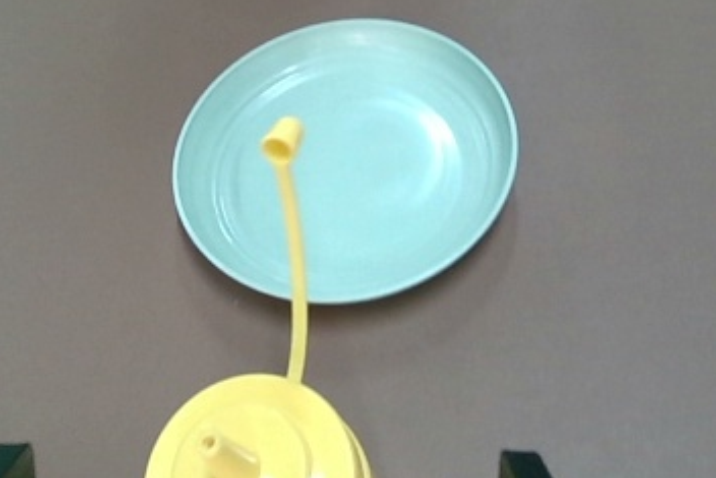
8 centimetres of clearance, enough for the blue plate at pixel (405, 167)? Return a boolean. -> false
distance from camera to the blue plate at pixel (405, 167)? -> 46 centimetres
